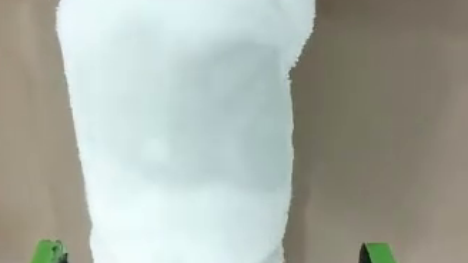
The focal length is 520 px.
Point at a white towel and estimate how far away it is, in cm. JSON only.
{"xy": [186, 10], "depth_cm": 13.9}
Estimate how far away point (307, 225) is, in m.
0.25
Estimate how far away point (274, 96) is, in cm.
16.6
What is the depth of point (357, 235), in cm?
24.8
